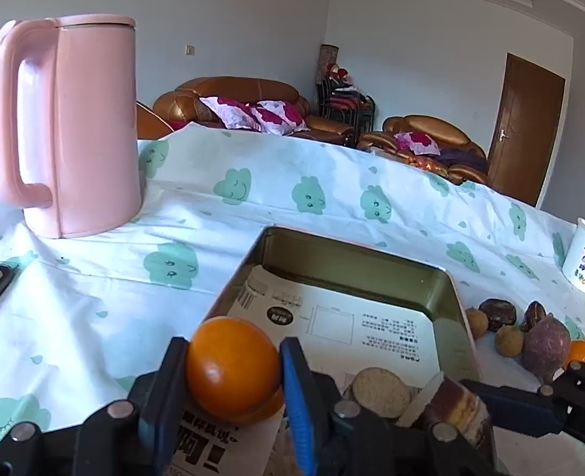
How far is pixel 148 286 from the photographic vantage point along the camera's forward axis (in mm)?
222

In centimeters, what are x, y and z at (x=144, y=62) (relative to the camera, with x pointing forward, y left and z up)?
(217.8, 110.2, 143.2)

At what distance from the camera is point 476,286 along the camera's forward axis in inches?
12.70

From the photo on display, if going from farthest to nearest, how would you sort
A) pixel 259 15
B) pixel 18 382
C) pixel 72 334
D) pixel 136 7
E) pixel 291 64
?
pixel 291 64 > pixel 259 15 > pixel 136 7 > pixel 72 334 > pixel 18 382

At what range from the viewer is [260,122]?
8.617 ft

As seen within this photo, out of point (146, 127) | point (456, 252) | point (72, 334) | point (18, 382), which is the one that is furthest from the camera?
point (146, 127)

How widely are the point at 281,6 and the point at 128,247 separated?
4.08 m

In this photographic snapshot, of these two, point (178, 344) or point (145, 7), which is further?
point (145, 7)

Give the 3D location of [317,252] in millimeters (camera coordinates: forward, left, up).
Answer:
(255, -19, -11)

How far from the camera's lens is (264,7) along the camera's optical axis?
9.925ft

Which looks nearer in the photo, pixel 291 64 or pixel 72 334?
pixel 72 334

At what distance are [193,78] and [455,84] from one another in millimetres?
3244

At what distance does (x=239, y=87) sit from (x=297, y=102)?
918mm

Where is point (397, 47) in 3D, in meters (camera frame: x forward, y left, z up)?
(3.825, -1.536, 2.589)

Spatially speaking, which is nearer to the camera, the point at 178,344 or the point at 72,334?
the point at 178,344

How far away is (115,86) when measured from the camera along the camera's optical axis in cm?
25.1

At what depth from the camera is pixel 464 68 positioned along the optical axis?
3496mm

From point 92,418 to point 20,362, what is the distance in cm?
13.4

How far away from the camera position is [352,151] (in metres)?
0.47

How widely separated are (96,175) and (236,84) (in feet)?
9.70

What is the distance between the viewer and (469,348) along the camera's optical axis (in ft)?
0.53

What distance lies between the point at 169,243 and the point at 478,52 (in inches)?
184.97

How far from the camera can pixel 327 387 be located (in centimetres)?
8.9
